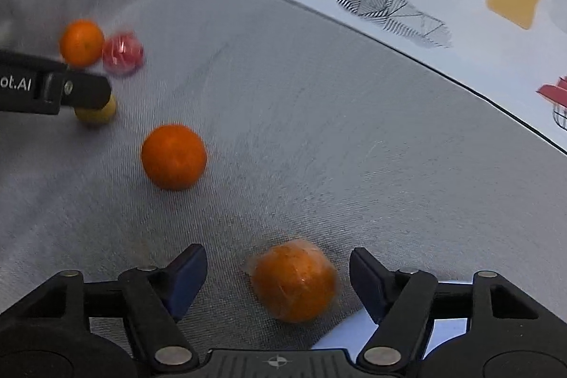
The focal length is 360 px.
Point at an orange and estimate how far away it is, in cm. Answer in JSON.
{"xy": [175, 156], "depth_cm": 18.2}
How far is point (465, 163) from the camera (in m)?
0.24
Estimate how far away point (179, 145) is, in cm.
18.3
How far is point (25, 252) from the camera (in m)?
0.16
